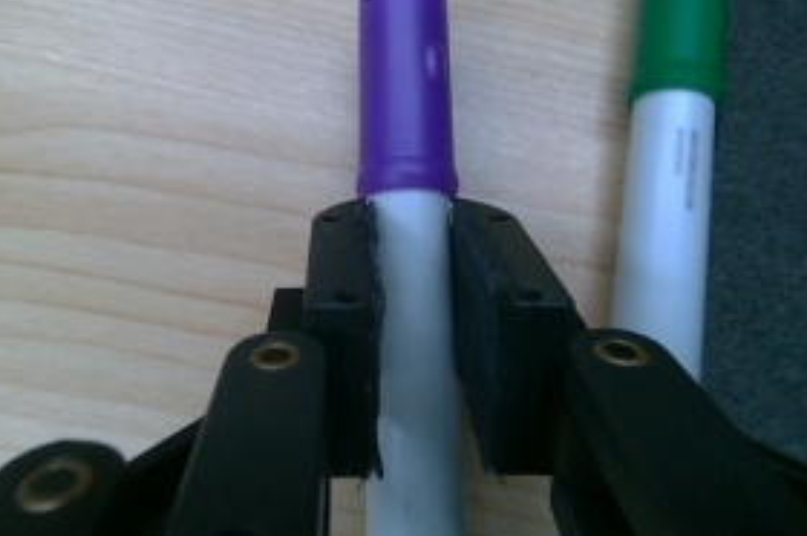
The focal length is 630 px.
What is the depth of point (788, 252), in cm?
78.7
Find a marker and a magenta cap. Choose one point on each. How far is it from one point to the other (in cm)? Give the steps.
Marker: pixel (678, 90), depth ≈ 11.5 cm
Magenta cap: pixel (404, 76), depth ≈ 9.4 cm
Offset in the image plane ≈ 5.2 cm
Depth offset = 11.5 - 9.4 = 2.1 cm
Straight-line distance = √(offset in the image plane² + depth offset²) = √(5.2² + 2.1²) = 5.6 cm
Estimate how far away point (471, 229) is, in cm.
8.7
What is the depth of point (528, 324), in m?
0.071
